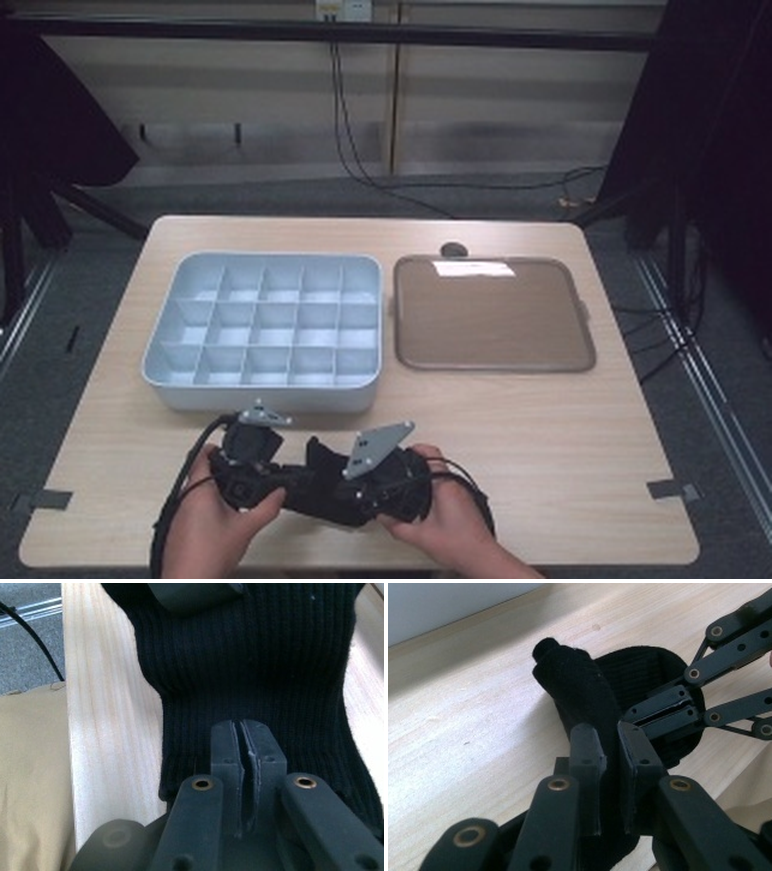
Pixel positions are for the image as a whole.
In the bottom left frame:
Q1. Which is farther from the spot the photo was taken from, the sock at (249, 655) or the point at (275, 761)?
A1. The sock at (249, 655)

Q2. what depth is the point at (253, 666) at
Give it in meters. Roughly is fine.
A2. Around 0.08 meters

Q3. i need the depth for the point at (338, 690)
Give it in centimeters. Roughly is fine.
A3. Around 9 centimeters

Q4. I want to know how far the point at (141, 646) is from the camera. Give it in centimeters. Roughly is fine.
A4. Around 9 centimeters

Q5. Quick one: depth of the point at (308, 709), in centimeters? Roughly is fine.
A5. Around 9 centimeters

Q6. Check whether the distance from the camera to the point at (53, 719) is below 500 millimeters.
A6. Yes

